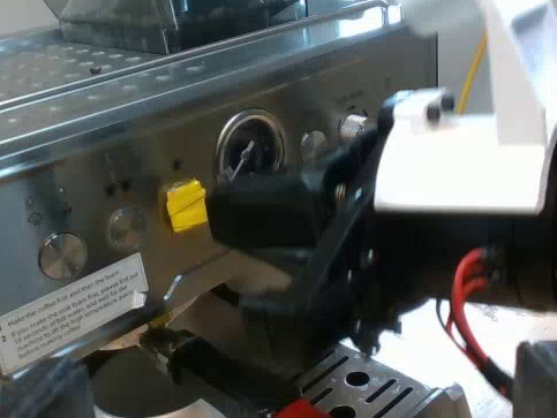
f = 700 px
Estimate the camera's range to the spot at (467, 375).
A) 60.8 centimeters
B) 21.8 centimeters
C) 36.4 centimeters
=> A)
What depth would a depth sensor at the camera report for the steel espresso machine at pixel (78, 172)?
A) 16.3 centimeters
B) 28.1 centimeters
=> B)
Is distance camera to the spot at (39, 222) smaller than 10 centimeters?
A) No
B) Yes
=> A)
